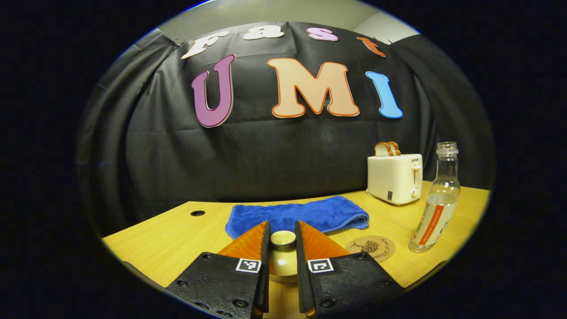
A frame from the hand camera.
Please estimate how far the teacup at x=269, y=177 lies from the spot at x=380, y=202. Not visible.
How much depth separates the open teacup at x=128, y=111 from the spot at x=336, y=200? Not found.
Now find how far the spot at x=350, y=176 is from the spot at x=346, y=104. 318 millimetres.
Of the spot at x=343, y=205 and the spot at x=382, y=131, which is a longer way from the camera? The spot at x=382, y=131.
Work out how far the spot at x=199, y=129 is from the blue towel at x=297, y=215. 512 millimetres.
